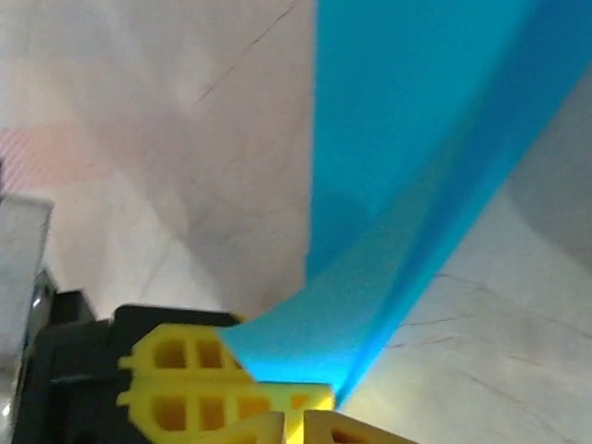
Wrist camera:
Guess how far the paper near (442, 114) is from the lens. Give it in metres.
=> 0.12 m
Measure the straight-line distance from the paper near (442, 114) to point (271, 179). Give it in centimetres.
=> 7 cm
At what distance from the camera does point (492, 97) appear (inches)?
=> 4 in
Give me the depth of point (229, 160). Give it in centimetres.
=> 19 cm
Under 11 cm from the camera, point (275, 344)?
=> No
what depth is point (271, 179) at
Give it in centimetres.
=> 18 cm
